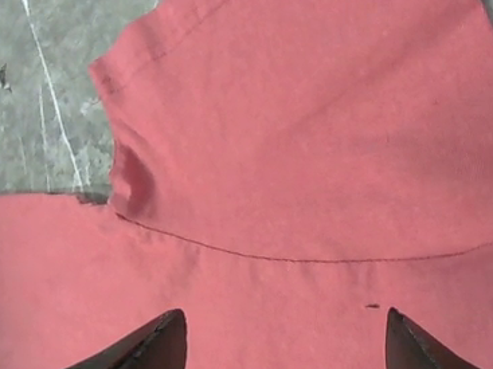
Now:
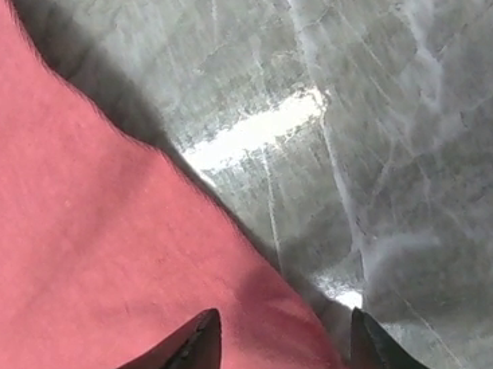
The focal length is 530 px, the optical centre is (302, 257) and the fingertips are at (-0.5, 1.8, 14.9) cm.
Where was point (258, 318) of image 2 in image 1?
out of view
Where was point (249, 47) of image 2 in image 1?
out of view
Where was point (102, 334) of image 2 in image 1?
[353, 159]
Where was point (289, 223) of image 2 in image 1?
out of view
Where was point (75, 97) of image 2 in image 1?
out of view
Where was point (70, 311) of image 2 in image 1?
[332, 136]
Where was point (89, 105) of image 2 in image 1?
out of view
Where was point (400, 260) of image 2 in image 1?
out of view
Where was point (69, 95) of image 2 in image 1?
out of view
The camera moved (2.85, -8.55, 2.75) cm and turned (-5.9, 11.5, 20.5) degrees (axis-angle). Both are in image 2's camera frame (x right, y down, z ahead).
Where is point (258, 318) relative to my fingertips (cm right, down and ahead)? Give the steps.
In image 1: out of view, so can't triangulate
Depth by eye ≈ 16.0 cm
Right of the camera = (x − centre x) × depth ÷ focal length = (258 − 302) × 16.0 ÷ 530 = -1.3 cm
Down from the camera = (y − centre y) × depth ÷ focal length = (318 − 257) × 16.0 ÷ 530 = 1.8 cm
Offset = (right, down, depth) − fingertips = (-1.3, 1.8, 16.0) − (-0.5, 1.8, 14.9) = (-0.8, 0.0, 1.1) cm
Between the fingers? maybe
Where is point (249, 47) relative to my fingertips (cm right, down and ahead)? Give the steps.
In image 1: out of view, so can't triangulate
Depth by eye ≈ 13.2 cm
Right of the camera = (x − centre x) × depth ÷ focal length = (249 − 302) × 13.2 ÷ 530 = -1.3 cm
Down from the camera = (y − centre y) × depth ÷ focal length = (47 − 257) × 13.2 ÷ 530 = -5.2 cm
Offset = (right, down, depth) − fingertips = (-1.3, -5.2, 13.2) − (-0.5, 1.8, 14.9) = (-0.8, -7.0, -1.7) cm
Between the fingers? no
